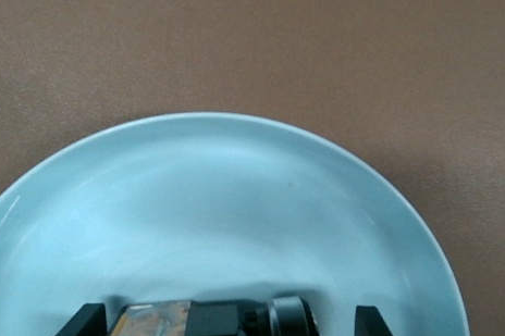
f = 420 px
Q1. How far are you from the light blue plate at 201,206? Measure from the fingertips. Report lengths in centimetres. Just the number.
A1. 5.2

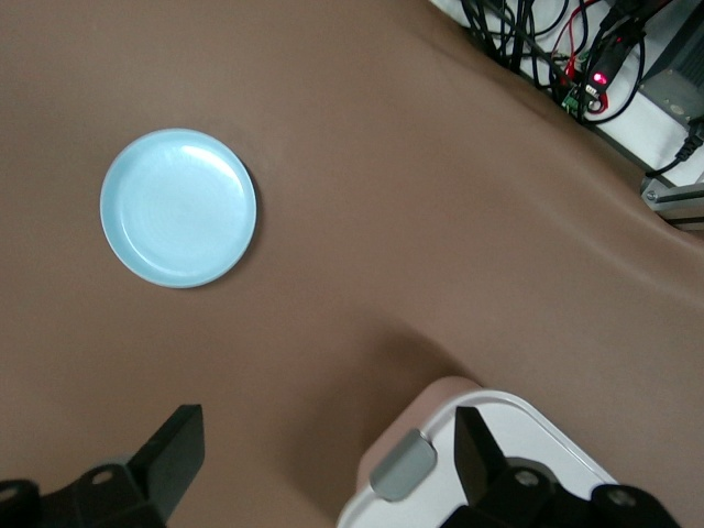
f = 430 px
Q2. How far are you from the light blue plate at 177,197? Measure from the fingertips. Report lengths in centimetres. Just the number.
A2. 43.1

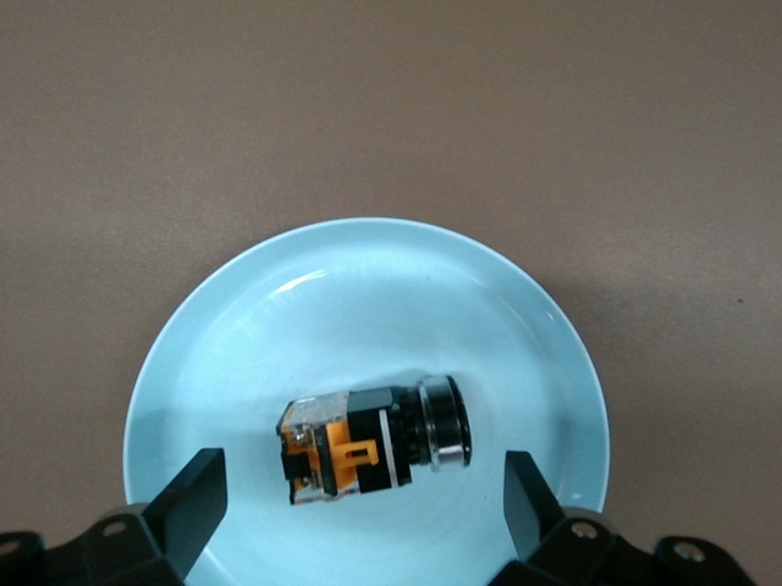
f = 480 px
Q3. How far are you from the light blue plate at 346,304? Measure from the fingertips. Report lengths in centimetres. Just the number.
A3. 6.5

